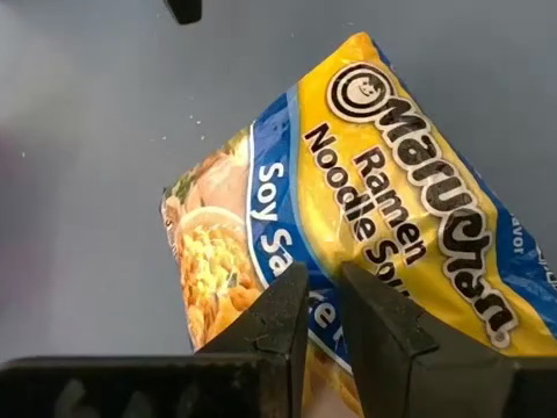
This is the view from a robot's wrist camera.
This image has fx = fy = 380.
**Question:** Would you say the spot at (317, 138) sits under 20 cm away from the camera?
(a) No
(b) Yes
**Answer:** b

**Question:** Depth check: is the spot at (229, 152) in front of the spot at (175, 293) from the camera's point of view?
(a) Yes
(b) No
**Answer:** a

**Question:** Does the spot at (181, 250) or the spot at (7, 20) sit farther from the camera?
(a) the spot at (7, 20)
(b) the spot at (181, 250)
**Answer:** a

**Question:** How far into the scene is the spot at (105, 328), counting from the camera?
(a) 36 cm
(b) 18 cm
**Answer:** b

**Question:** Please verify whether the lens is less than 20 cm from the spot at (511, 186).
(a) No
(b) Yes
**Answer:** b

